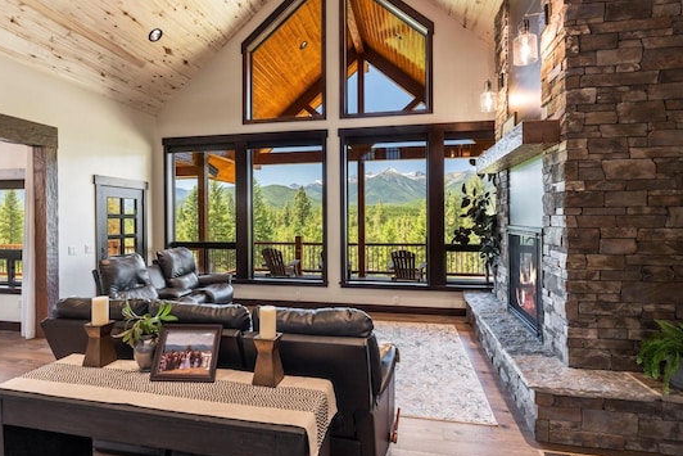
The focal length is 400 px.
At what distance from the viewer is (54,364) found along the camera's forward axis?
2.15 meters

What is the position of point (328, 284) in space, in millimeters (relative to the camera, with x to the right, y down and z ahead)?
(-220, 904, 6431)

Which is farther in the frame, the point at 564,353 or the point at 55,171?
the point at 55,171

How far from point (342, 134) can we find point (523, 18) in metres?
2.98

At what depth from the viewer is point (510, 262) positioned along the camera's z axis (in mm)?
4805

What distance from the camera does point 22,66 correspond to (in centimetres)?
466

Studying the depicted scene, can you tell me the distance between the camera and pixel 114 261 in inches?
180

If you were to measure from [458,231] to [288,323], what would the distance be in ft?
14.3

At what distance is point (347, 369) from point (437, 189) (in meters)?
4.57

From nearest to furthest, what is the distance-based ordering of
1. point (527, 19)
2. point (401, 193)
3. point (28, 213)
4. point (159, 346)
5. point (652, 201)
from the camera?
point (159, 346), point (652, 201), point (527, 19), point (28, 213), point (401, 193)

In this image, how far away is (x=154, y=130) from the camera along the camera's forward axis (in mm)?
7006

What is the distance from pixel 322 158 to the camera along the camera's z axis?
21.1 ft

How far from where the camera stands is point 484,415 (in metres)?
3.01

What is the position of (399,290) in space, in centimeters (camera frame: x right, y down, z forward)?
(90, 97, 622)

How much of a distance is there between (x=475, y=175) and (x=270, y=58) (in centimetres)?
398

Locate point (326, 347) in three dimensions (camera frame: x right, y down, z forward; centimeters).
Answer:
(-7, 59, 199)

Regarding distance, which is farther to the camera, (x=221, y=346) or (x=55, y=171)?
(x=55, y=171)

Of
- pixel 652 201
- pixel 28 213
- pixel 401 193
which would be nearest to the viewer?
pixel 652 201

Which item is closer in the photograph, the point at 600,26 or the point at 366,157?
the point at 600,26

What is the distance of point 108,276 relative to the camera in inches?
174

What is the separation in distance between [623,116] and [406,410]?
2.67 m

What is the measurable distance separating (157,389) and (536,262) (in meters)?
3.35

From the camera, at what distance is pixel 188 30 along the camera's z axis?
19.0ft
